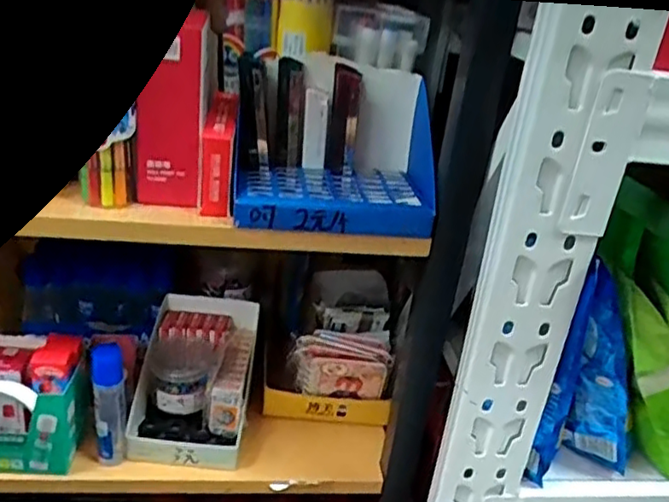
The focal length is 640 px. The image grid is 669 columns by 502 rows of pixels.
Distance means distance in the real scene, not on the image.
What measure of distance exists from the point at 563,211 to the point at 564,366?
148mm

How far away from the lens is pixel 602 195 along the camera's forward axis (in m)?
0.445

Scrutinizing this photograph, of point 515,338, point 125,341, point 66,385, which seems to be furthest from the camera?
point 125,341

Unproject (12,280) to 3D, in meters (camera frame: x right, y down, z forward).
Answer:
(-0.351, 0.032, 0.703)

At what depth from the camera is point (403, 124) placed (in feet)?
1.940

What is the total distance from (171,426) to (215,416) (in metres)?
0.051

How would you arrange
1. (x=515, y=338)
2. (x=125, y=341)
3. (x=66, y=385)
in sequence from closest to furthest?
(x=515, y=338)
(x=66, y=385)
(x=125, y=341)

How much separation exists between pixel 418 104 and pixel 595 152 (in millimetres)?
187

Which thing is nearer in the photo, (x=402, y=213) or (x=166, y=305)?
(x=402, y=213)

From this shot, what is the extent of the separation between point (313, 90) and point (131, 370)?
1.104 feet

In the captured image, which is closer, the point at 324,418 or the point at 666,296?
the point at 666,296

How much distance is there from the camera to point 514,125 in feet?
1.489

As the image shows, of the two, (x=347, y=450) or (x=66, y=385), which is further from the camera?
(x=347, y=450)

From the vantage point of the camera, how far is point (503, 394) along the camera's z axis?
1.709 ft

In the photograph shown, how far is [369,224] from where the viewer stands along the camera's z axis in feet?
1.739

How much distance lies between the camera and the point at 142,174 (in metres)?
0.515

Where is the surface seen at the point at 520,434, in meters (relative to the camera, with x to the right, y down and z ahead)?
(0.158, 0.156, 0.547)

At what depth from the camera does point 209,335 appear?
706 millimetres

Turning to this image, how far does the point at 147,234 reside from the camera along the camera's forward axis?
511 millimetres

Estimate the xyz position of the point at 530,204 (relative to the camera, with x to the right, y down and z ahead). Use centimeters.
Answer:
(13.7, -3.3, 45.1)

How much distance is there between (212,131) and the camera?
1.652 feet

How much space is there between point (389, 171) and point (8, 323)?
17.81 inches

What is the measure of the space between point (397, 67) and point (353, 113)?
0.067m
